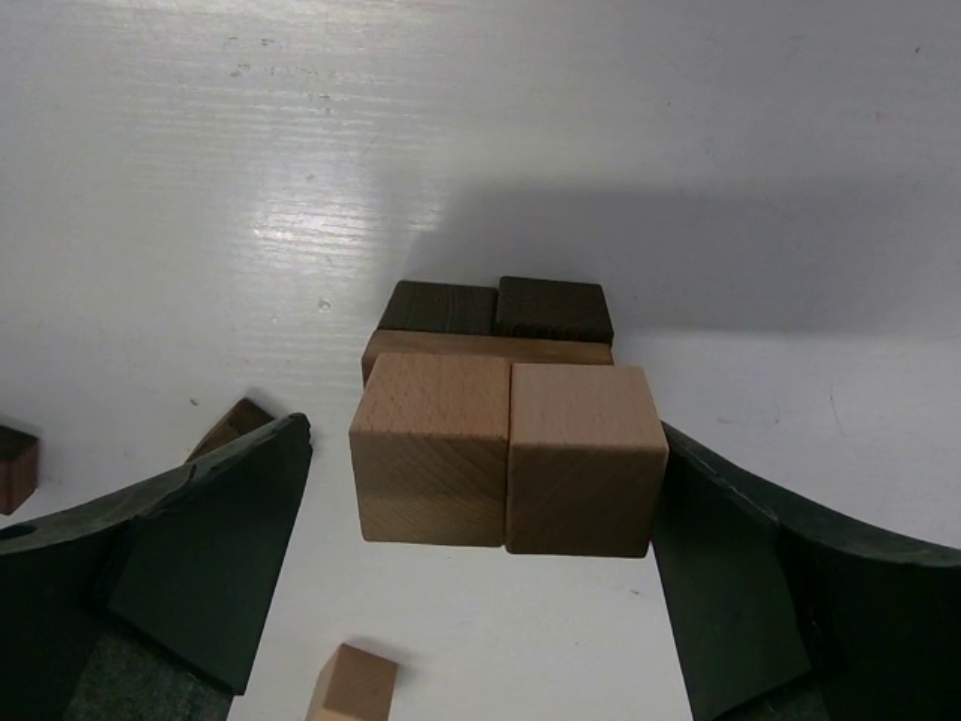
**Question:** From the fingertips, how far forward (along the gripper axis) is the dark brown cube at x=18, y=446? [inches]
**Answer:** Roughly 1.0 inches ahead of the tips.

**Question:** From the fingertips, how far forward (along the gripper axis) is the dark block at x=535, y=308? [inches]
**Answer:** Roughly 1.1 inches ahead of the tips.

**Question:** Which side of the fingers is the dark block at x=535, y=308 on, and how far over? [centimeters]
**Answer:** Close to 1.6 centimeters to the right.

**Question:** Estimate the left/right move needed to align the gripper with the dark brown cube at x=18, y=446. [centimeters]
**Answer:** I'd say 16.3 centimeters to the left.

